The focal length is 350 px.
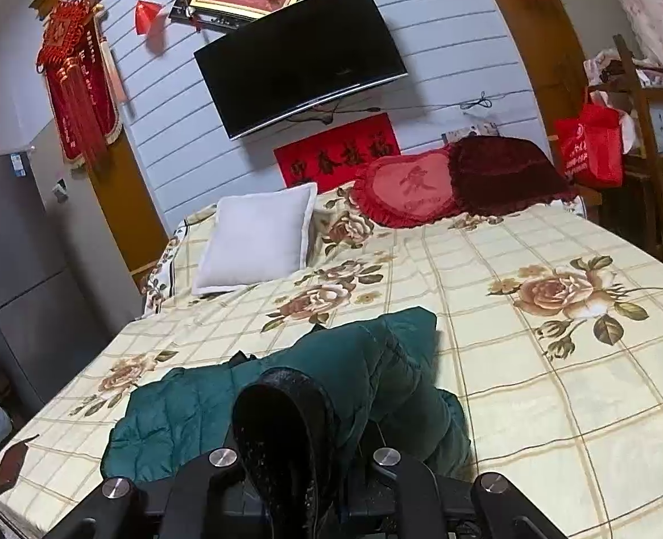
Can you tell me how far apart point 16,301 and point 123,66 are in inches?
47.74

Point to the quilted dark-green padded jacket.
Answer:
(367, 368)

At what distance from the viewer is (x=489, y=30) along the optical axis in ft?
3.535

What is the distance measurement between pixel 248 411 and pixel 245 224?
3.709ft

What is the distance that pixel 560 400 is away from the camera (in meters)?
0.285

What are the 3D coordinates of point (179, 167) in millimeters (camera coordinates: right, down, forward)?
(-678, -480, 1453)

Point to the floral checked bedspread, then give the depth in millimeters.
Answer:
(577,408), 267 millimeters

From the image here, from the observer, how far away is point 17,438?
540 millimetres

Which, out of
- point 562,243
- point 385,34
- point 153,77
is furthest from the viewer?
point 153,77

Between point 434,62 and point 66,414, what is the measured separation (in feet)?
5.446

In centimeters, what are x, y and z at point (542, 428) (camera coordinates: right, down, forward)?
(20.6, 14.4, 26.6)

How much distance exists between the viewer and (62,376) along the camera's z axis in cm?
122.3

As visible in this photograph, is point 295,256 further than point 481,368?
Yes

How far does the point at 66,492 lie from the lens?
0.342 m

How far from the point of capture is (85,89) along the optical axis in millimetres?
1271

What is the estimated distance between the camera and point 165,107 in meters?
1.355

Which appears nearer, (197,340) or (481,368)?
(481,368)

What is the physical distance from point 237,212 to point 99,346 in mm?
1132

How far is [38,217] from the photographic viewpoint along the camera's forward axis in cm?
127.1
